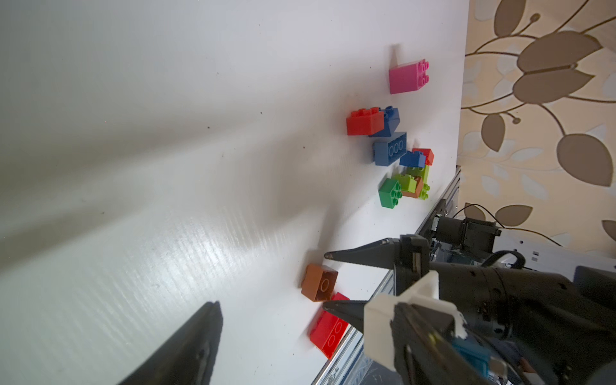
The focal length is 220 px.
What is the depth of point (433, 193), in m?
0.56
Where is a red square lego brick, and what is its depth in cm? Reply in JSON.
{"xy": [426, 151], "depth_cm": 39.0}
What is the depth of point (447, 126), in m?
0.55
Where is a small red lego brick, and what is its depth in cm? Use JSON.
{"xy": [328, 332], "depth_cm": 25.4}
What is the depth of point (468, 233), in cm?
50.8
